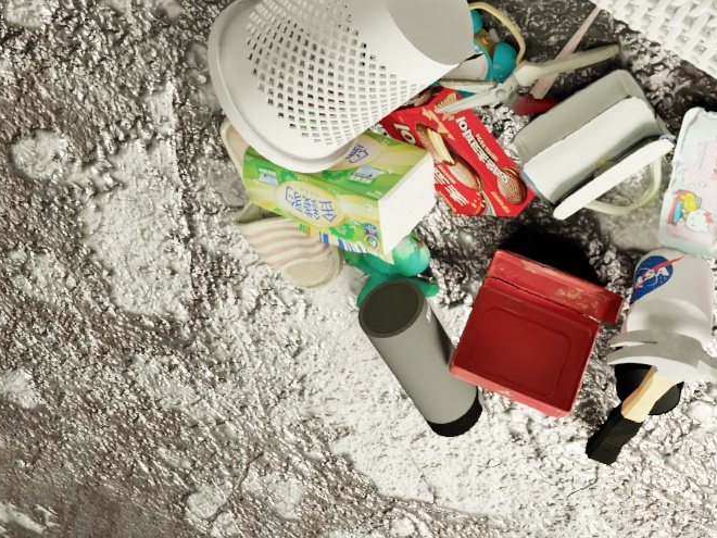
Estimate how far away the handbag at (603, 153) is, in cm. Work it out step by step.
Opposite edges: (528, 186), (651, 105)
Real span parallel to the image plane ~ 15.4 cm
Span in the image = sqrt((651 - 528)**2 + (186 - 105)**2) = 147 px
Focal length ~ 1000 px
Distance from the camera = focal length * real span / span in the image = 1000 * 15.4 / 147 = 104.8 cm
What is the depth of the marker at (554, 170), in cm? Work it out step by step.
Opposite edges: (549, 145), (570, 215)
Real span parallel to the image plane ~ 8.2 cm
Span in the image = sqrt((570 - 549)**2 + (215 - 145)**2) = 73 px
Distance from the camera = focal length * real span / span in the image = 1000 * 8.2 / 73 = 112.3 cm
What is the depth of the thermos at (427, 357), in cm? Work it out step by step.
Opposite edges: (377, 286), (465, 432)
Real span parallel to the image plane ~ 21.2 cm
Span in the image = sqrt((465 - 377)**2 + (432 - 286)**2) = 170 px
Distance from the camera = focal length * real span / span in the image = 1000 * 21.2 / 170 = 124.7 cm
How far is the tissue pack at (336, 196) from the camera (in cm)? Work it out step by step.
Opposite edges: (221, 139), (435, 194)
Real span parallel to the image plane ~ 24.7 cm
Span in the image = sqrt((435 - 221)**2 + (194 - 139)**2) = 221 px
Distance from the camera = focal length * real span / span in the image = 1000 * 24.7 / 221 = 111.8 cm
